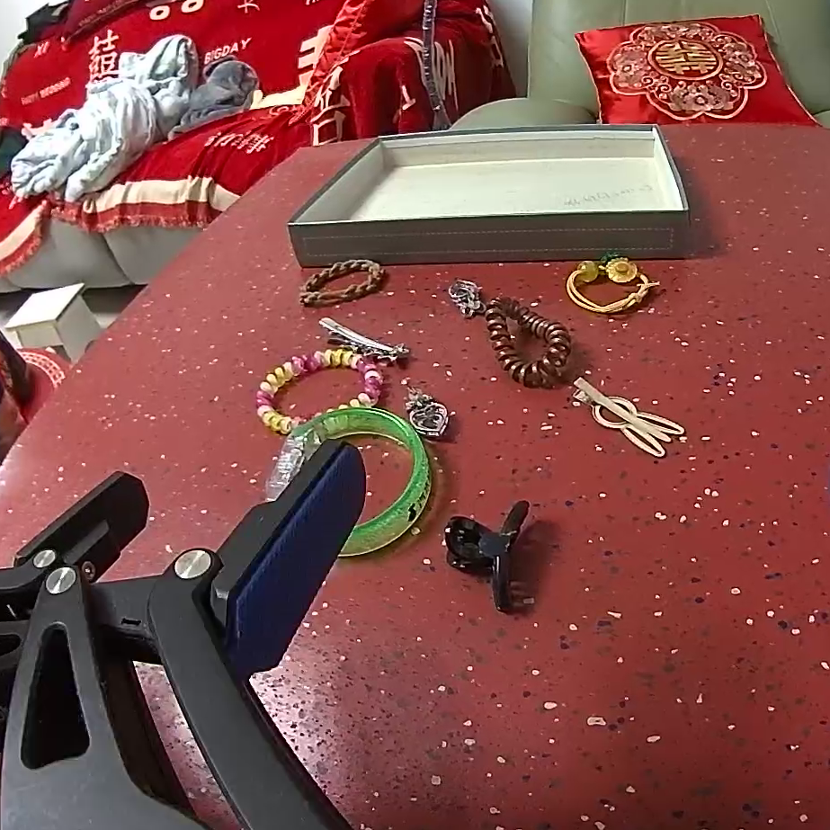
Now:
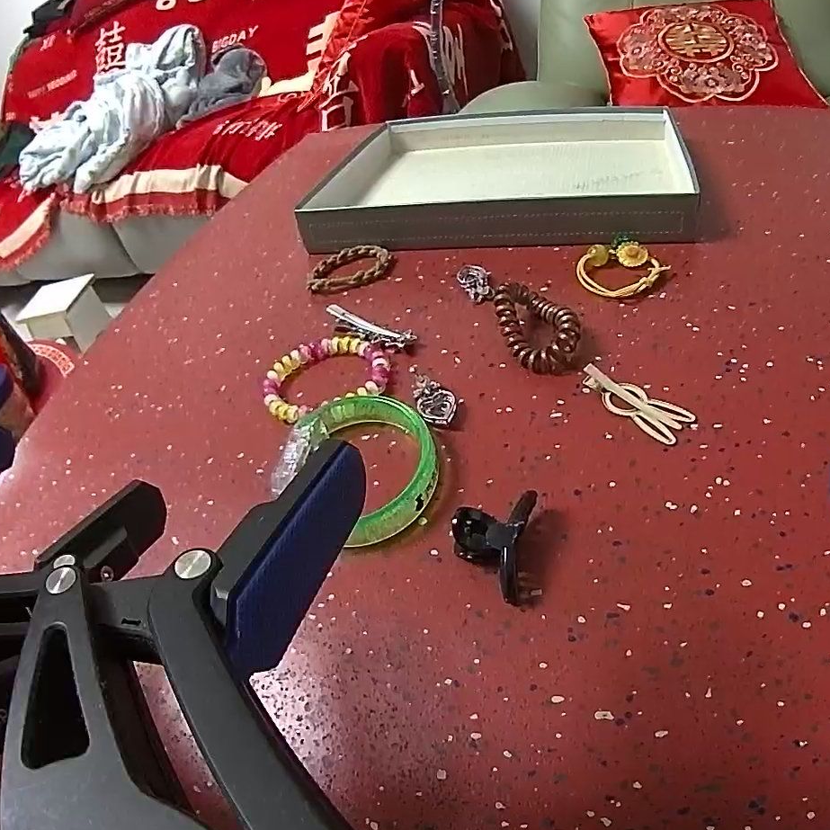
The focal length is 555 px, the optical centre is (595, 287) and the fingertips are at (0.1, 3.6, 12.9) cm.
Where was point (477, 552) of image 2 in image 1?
[470, 561]
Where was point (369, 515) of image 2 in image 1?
[363, 524]
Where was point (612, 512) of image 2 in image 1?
[603, 522]
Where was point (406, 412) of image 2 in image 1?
[399, 423]
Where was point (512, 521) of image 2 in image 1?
[504, 530]
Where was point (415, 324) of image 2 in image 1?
[407, 337]
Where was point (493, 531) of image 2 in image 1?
[486, 541]
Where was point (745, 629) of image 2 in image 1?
[735, 635]
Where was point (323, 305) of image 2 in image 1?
[315, 318]
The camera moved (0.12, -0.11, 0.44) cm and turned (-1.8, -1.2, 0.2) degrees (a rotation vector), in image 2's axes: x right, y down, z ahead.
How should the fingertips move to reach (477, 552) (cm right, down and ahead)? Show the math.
Same point in image 1: (470, 561)
Lens distortion: too large to triangulate
Depth by eye ≈ 17.7 cm
Right of the camera ≈ -4.2 cm
Down from the camera ≈ 9.3 cm
From the fingertips = (right, down, depth) - fingertips = (-4.2, 9.3, 17.7) - (0.1, 3.6, 12.9) = (-4.3, 5.7, 4.8) cm
Between the fingers? no
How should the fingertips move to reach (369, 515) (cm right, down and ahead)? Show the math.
Same point in image 1: (363, 524)
Lens distortion: too large to triangulate
Depth by eye ≈ 18.8 cm
Right of the camera ≈ -8.7 cm
Down from the camera ≈ 8.8 cm
From the fingertips = (right, down, depth) - fingertips = (-8.7, 8.8, 18.8) - (0.1, 3.6, 12.9) = (-8.8, 5.2, 5.9) cm
Between the fingers? no
